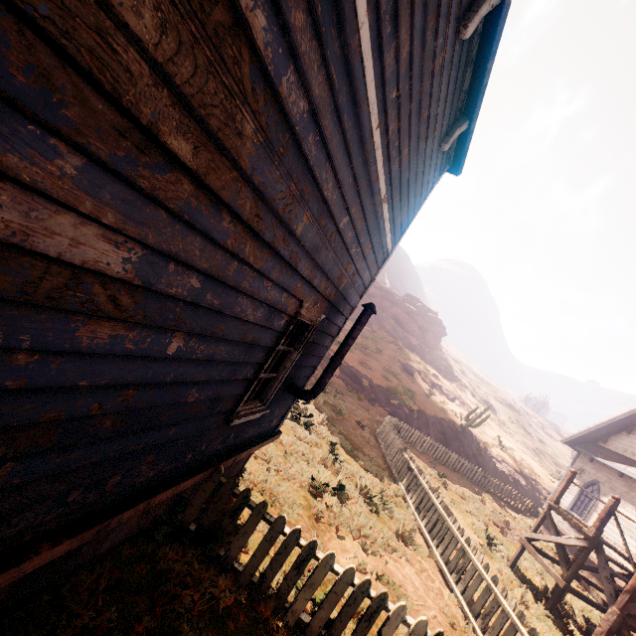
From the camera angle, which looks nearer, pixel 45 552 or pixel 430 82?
pixel 45 552

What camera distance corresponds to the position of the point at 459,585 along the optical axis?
260 inches

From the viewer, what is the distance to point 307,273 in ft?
11.1

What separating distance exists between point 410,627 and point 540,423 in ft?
229

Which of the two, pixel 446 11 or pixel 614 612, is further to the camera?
pixel 614 612

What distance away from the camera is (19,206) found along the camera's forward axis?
3.64 feet

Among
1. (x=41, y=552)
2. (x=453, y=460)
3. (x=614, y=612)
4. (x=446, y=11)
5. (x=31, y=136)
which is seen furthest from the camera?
(x=453, y=460)

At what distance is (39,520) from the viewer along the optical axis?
2.02 meters

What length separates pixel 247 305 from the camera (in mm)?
2740

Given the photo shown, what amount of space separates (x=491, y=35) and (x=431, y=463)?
58.5 feet

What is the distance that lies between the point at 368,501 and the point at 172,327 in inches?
313

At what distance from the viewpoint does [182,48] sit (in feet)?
4.10

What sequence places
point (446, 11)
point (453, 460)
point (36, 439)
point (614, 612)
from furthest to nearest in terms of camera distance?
point (453, 460), point (614, 612), point (446, 11), point (36, 439)

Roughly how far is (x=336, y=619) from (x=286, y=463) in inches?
153

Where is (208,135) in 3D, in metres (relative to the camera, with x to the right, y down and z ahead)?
(-0.54, -0.90, 1.57)

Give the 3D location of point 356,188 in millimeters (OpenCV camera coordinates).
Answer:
(395, -1340, 3285)

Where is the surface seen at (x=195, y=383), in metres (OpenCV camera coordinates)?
(-1.05, 0.56, 2.72)

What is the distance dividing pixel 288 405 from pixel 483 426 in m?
30.1

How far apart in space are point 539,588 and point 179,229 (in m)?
13.7

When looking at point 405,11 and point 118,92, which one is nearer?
point 118,92

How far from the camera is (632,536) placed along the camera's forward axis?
13.2 metres

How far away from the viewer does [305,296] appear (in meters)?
3.69

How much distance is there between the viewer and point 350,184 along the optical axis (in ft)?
10.2
